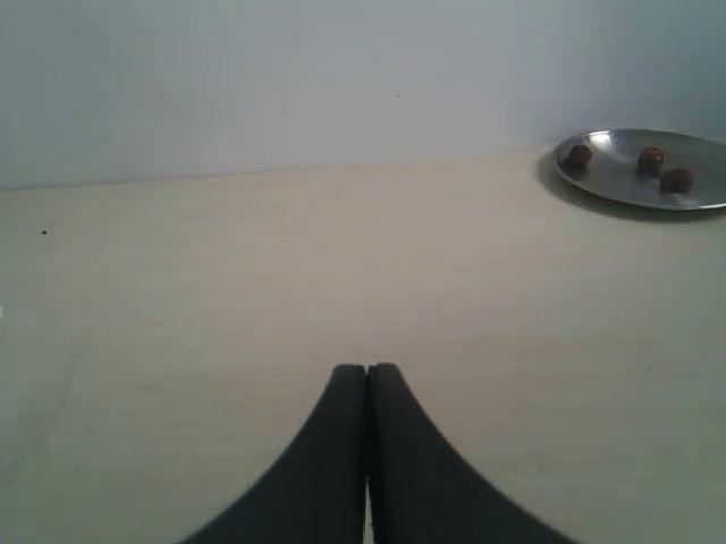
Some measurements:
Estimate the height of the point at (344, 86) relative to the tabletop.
8.5 centimeters
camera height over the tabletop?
26.9 centimeters
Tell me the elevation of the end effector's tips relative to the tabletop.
17.6 centimeters
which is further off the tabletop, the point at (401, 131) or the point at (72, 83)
the point at (72, 83)
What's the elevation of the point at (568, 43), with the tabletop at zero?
12.0 centimeters
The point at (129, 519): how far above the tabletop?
0.0 centimeters
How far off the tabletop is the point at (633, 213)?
0.0 centimeters
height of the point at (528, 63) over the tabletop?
10.1 centimeters
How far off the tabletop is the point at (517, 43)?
12.3 centimeters
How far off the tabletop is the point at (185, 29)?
14.9 centimeters
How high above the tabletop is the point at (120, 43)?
13.7 centimeters
